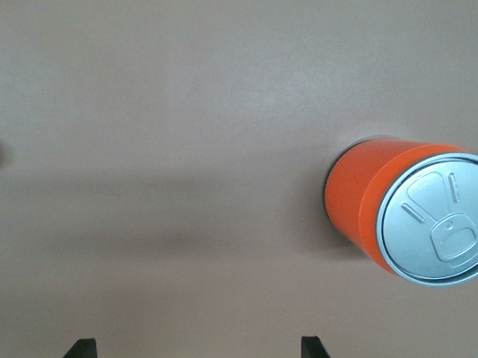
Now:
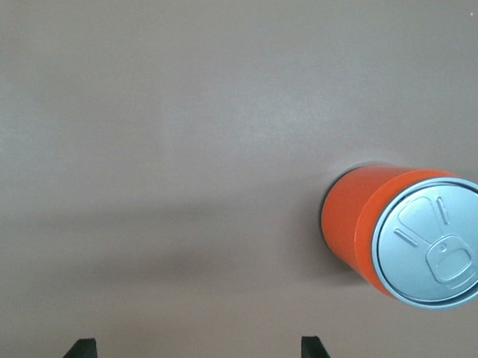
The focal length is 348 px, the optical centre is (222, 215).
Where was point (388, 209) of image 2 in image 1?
[397, 183]
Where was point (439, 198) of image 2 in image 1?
[451, 174]
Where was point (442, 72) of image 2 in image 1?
[466, 43]
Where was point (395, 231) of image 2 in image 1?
[402, 205]
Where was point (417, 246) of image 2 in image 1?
[423, 222]
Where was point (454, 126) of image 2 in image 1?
[471, 102]
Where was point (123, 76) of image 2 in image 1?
[128, 27]
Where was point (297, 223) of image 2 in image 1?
[300, 194]
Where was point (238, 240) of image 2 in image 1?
[239, 207]
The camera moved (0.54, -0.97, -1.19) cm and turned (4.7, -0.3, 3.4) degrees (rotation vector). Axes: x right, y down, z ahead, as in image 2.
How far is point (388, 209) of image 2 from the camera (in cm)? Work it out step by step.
In image 1: (397, 183)
Lens distortion: small
Without the rotation = (397, 183) rotated by (-4.7, 0.3, -3.4) degrees = (397, 201)
Shift in x = 397 - 388 = 9 px, too small to triangulate
Depth: about 41.1 cm
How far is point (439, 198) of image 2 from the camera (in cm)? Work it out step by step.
In image 1: (451, 174)
Lens distortion: small
Without the rotation = (451, 174) rotated by (-4.7, 0.3, -3.4) degrees = (450, 189)
Shift in x = 450 - 439 = 11 px
Pixels from centre = 450 - 222 = 228 px
Depth = (focal length * move right - pixels from centre * move ahead) / shift = (348 * 0.54 - 228 * (-1.19)) / 11 = (187.92 - (-271.32)) / 11 = 459.24 / 11 = 41.7 cm
